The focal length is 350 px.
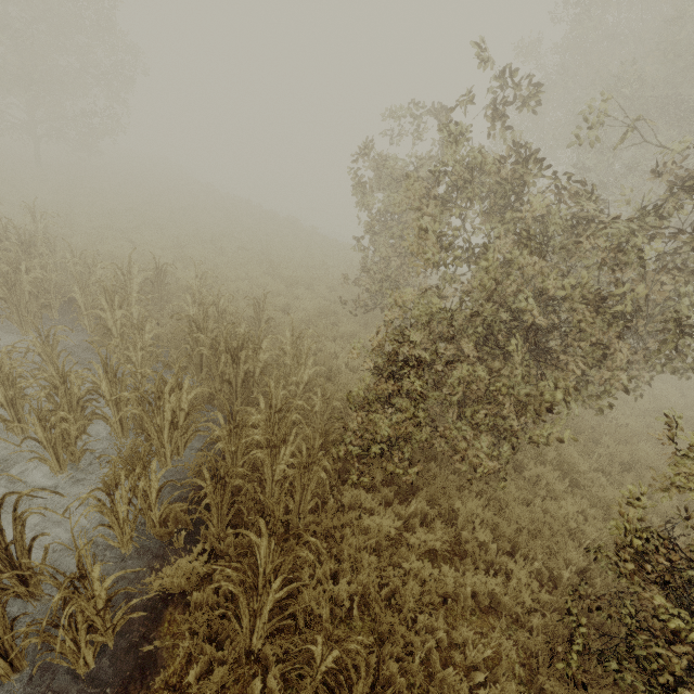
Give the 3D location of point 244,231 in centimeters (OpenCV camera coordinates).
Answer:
(-539, -608, 1827)

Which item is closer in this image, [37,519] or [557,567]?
[37,519]

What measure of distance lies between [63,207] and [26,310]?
10.9 metres

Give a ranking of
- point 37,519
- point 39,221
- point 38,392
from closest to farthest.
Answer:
point 37,519
point 38,392
point 39,221

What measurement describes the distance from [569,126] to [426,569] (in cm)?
1791

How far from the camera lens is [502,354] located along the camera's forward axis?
5430mm

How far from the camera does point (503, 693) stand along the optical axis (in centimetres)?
361

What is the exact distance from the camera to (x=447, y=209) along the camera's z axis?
5289 millimetres

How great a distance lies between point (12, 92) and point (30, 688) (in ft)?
86.3

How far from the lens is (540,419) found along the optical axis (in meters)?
5.07

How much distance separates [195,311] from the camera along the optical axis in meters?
7.85

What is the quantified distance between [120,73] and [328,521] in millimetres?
29061

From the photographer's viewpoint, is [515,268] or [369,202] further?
[369,202]

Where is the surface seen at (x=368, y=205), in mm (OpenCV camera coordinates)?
(507, -3396, 8328)

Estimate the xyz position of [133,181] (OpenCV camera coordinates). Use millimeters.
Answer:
(-14958, -11609, 24359)

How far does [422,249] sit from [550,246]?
1.88 meters

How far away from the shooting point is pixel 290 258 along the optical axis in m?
15.5

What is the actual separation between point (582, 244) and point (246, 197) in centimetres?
3251

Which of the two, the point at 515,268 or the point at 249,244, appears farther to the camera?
the point at 249,244

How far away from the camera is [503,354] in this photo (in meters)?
5.48

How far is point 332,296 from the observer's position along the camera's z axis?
479 inches

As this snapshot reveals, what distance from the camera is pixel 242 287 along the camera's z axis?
11.2 meters

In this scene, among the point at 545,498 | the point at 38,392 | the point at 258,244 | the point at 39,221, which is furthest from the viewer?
the point at 258,244
